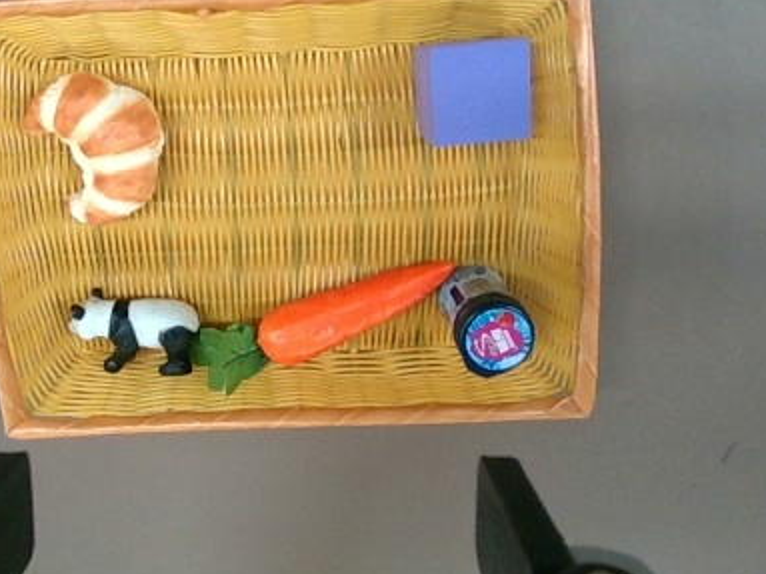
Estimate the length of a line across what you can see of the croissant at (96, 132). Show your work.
Physical size ≈ 9.7 cm
Edges: (65, 76), (139, 209)
Size in pixels = √((139 − 65)² + (209 − 76)²) = 152 px
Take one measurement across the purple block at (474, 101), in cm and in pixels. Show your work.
Physical size ≈ 6.1 cm
Edges: (470, 40), (478, 142)
Size in pixels = √((478 − 470)² + (142 − 40)²) = 102 px
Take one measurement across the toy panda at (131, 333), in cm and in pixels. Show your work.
Physical size ≈ 8.9 cm
Edges: (68, 324), (193, 343)
Size in pixels = √((193 − 68)² + (343 − 324)²) = 126 px
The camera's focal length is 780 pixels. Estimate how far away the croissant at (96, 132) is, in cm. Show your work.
Depth = focal length × physical size ÷ size in pixels = 780 × 9.7 ÷ 152 = 49.8 cm
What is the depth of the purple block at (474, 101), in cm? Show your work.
Depth = focal length × physical size ÷ size in pixels = 780 × 6.1 ÷ 102 = 46.6 cm
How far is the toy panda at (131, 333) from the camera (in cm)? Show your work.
Depth = focal length × physical size ÷ size in pixels = 780 × 8.9 ÷ 126 = 55.1 cm
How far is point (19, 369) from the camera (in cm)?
52.1
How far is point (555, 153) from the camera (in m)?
0.500
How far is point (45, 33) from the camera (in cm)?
49.2
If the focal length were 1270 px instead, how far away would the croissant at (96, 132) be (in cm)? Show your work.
Depth = focal length × physical size ÷ size in pixels = 1270 × 9.7 ÷ 152 = 81.0 cm
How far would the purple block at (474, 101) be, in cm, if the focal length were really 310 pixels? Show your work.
Depth = focal length × physical size ÷ size in pixels = 310 × 6.1 ÷ 102 = 18.5 cm
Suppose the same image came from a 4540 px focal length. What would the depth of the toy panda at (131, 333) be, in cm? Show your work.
Depth = focal length × physical size ÷ size in pixels = 4540 × 8.9 ÷ 126 = 320.7 cm
